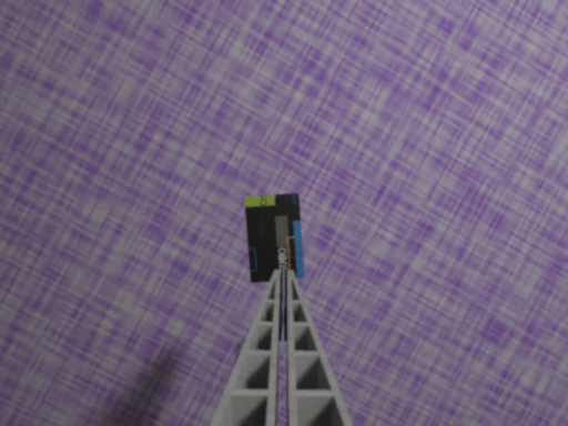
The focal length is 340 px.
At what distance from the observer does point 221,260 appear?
1.087 ft

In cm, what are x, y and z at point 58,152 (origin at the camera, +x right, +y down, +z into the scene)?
(-21.5, -5.8, 31.9)

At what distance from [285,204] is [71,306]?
0.754 ft

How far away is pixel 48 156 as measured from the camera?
1.045 feet

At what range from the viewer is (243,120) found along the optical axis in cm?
32.8

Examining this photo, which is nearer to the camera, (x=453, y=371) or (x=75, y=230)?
(x=75, y=230)

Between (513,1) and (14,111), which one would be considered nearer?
(14,111)

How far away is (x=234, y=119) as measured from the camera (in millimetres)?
327

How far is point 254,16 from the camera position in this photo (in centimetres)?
32.5

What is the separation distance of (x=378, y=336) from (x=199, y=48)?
1.108ft

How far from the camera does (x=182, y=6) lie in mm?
321

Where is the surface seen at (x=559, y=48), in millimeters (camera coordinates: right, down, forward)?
(283, -169, 344)

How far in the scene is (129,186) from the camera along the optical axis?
0.32 metres

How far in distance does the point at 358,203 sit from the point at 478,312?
0.17 meters

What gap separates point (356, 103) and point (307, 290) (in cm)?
19.3

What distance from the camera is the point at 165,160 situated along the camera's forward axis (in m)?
0.33
